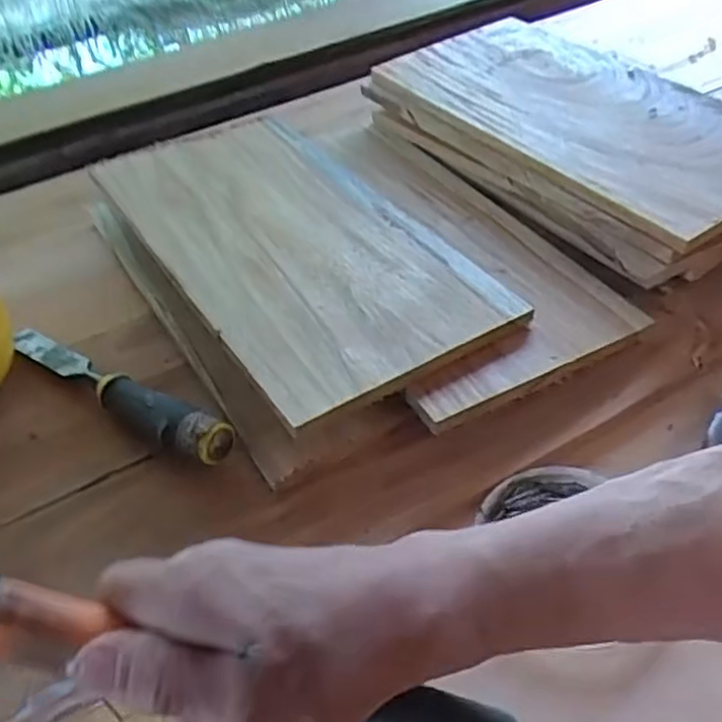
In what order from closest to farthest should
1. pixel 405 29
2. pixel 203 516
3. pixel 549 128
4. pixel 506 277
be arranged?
pixel 203 516 < pixel 506 277 < pixel 549 128 < pixel 405 29

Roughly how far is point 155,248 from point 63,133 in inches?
13.89

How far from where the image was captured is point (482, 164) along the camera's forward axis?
2.326 ft

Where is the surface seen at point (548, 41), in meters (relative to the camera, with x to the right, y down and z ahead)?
(0.212, -0.363, 0.815)

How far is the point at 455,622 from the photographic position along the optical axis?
26.3 cm

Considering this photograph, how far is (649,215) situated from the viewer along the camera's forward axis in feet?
1.889

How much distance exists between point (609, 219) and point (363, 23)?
2.648 feet

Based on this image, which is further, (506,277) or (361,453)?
(506,277)

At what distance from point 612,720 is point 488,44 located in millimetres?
703

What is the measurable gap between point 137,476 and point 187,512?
51 mm

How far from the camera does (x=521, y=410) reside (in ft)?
1.696

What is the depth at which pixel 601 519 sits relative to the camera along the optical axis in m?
0.286

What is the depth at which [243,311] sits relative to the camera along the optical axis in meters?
0.545

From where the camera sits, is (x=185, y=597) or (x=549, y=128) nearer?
(x=185, y=597)

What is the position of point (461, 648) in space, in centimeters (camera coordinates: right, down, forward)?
(3.7, 10.6, 26.6)

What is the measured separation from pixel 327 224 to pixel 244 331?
0.507 ft

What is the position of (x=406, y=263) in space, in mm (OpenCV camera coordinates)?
(37, -81, 593)

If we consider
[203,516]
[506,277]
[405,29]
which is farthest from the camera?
[405,29]

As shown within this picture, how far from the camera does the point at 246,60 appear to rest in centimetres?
104.7

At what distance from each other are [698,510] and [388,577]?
0.410ft

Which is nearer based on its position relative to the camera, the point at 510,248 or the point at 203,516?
the point at 203,516

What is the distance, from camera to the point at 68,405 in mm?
561

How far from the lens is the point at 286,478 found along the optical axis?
1.603 ft
